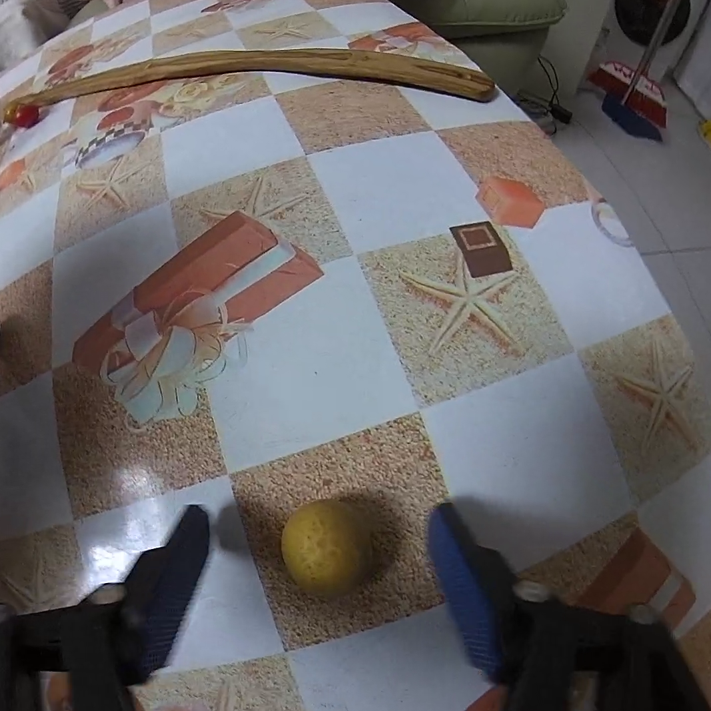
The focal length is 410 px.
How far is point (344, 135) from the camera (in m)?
0.165
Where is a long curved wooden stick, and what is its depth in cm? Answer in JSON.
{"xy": [429, 74], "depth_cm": 16.3}
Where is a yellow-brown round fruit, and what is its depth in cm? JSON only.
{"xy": [326, 544], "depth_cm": 10.3}
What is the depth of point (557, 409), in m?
0.125
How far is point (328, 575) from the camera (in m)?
0.102
